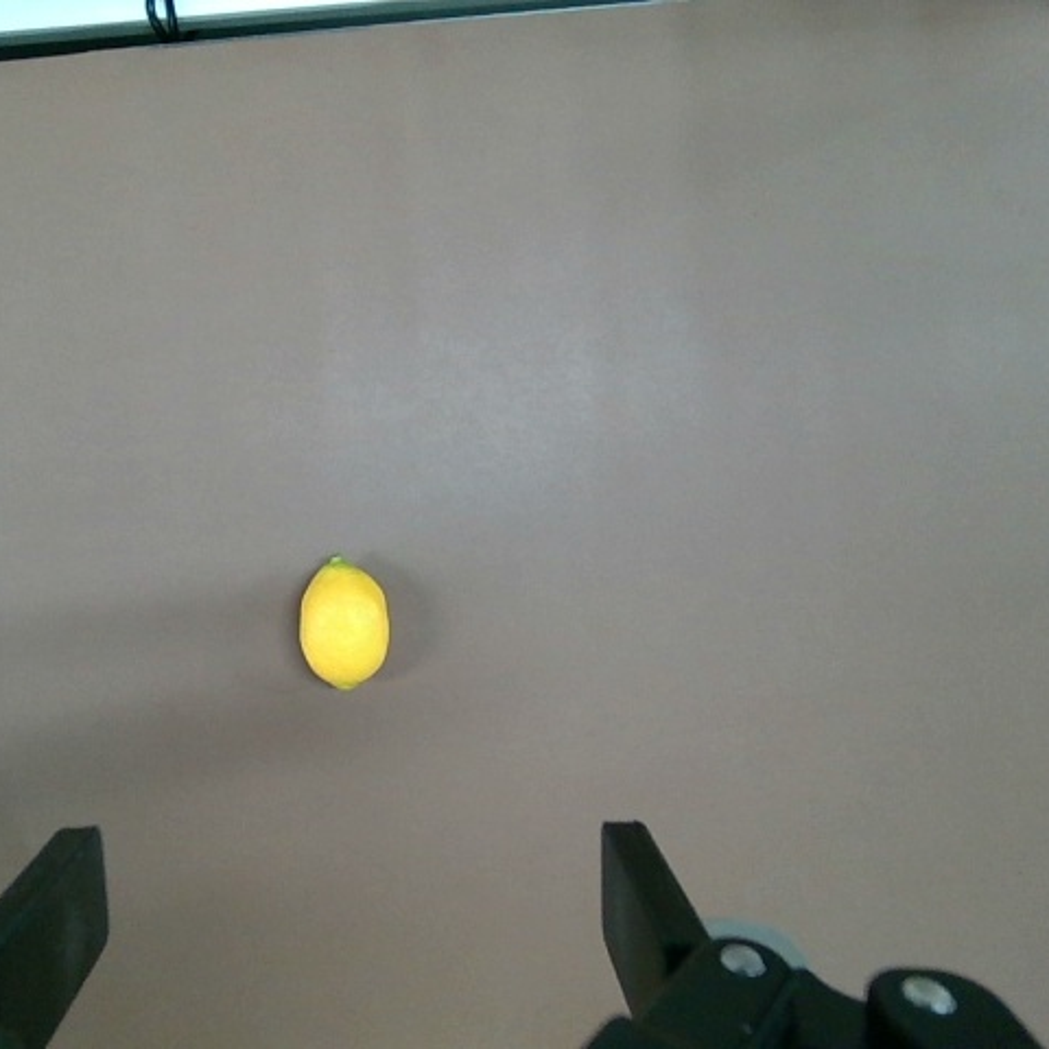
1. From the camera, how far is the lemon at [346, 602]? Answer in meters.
0.570 m
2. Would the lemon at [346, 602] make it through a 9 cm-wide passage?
Yes
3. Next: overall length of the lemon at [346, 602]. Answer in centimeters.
9.0 cm
